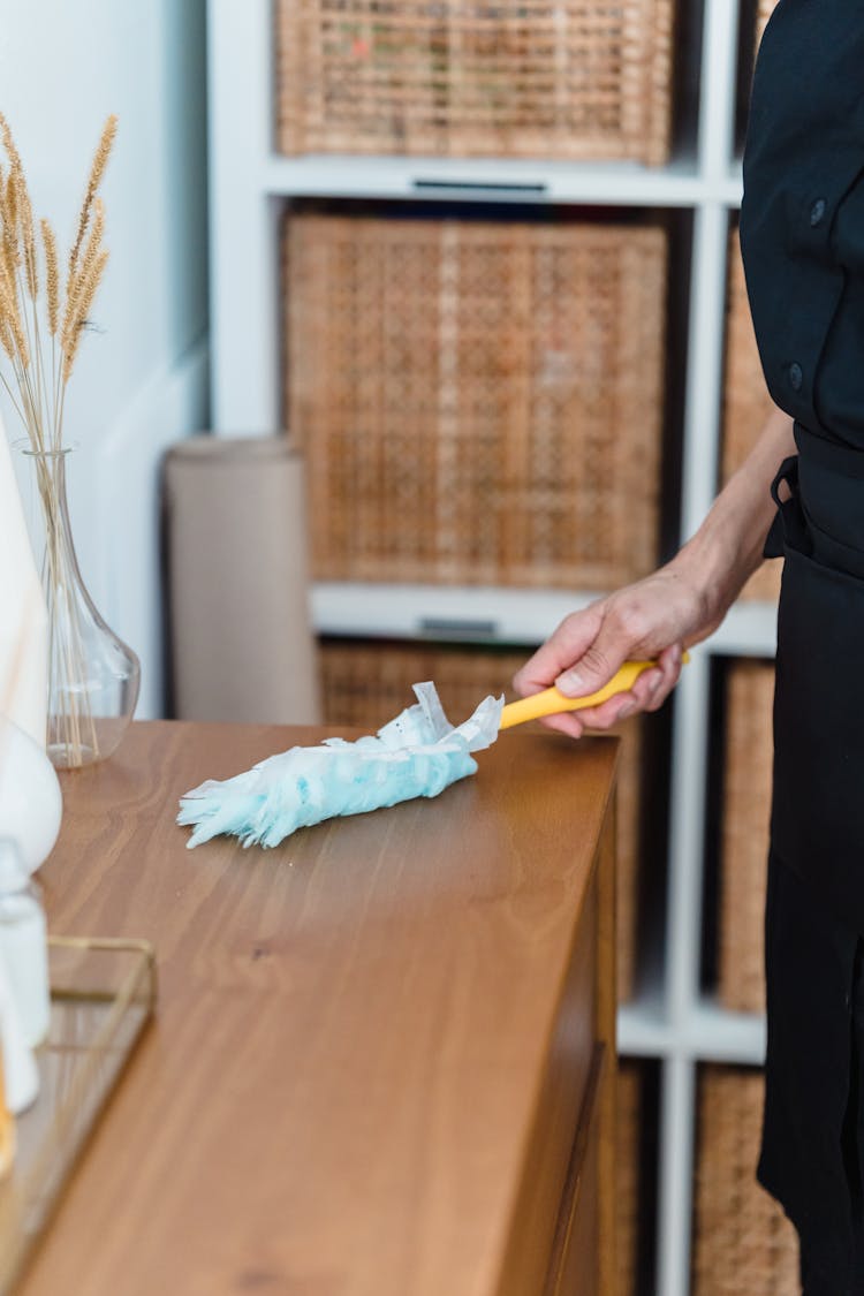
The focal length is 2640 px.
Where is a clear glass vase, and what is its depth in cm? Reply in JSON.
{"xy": [78, 638], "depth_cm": 165.6}
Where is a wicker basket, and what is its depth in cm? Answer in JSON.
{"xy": [478, 398], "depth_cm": 220.8}
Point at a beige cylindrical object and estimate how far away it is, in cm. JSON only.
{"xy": [240, 582], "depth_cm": 211.6}
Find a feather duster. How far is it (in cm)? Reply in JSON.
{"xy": [343, 774], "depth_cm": 152.7}
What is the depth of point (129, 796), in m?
1.576
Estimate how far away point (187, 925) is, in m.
1.414
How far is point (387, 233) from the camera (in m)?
2.174
